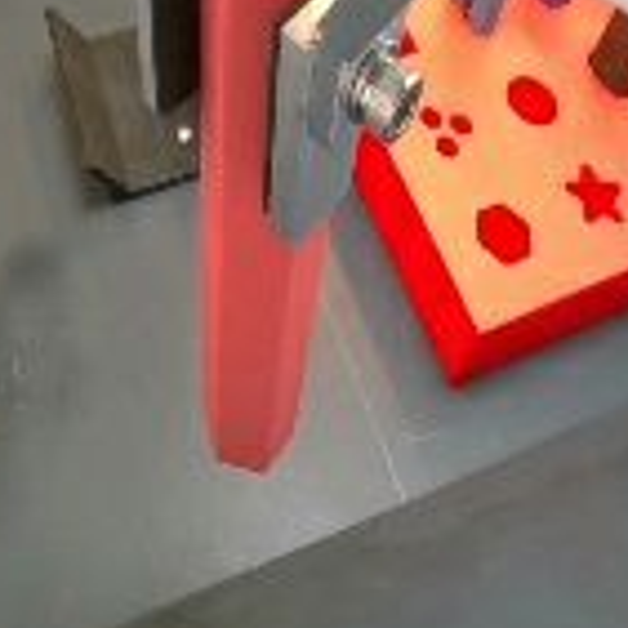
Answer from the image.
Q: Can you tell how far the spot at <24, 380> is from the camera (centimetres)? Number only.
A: 39.4
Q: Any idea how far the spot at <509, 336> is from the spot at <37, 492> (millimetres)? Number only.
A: 278
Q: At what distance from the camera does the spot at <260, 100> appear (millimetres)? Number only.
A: 136
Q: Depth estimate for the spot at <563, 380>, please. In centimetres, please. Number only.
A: 46.2
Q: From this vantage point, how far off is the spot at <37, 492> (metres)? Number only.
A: 0.370
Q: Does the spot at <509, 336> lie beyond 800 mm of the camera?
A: no
